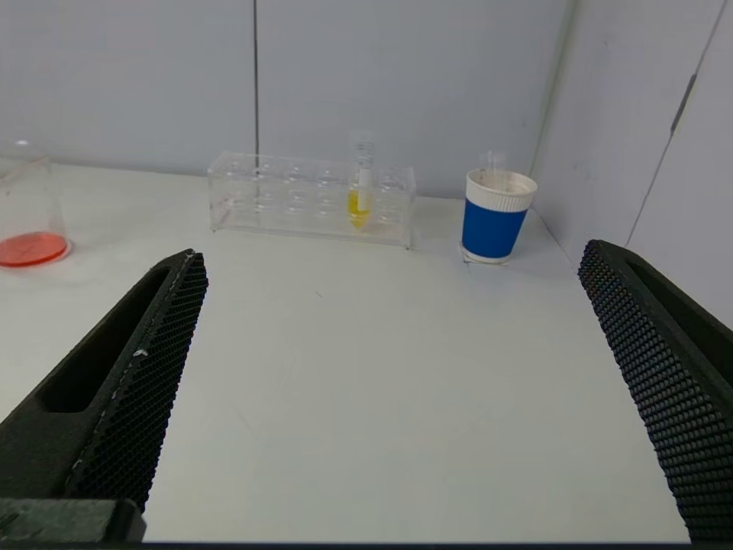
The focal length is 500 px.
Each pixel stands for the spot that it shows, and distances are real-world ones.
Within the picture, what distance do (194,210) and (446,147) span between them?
1.193 ft

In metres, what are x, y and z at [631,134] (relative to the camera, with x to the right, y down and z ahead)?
(0.257, -0.137, 0.489)

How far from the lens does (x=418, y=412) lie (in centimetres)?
36.5

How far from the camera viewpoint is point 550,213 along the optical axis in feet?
2.226

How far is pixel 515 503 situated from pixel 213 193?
0.462m

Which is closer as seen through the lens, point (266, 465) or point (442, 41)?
point (266, 465)

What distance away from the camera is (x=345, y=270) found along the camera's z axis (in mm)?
532

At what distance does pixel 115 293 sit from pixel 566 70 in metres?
0.600

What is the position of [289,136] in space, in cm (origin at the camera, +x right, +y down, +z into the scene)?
(-11.2, -20.0, 71.7)

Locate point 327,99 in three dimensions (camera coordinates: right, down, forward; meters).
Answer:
(-0.054, -0.243, 0.691)

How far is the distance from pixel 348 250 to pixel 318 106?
0.246m

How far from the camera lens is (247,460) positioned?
0.314 metres

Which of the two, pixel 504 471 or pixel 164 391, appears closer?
pixel 164 391

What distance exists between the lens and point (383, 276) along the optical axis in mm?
528

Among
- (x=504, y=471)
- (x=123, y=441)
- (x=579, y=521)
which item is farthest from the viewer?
(x=504, y=471)

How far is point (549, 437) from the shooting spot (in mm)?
357

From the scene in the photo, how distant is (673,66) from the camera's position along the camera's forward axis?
17.04 inches

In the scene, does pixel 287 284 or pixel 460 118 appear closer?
pixel 287 284

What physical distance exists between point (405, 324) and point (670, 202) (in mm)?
247

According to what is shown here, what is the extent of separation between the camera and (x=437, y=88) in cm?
68.4

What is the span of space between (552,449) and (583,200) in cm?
33.7

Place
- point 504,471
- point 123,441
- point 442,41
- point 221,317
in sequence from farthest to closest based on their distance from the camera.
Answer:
point 442,41, point 221,317, point 504,471, point 123,441

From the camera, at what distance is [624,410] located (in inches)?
15.27
